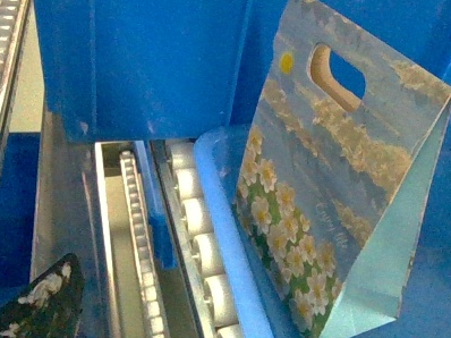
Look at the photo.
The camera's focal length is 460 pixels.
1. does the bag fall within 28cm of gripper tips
yes
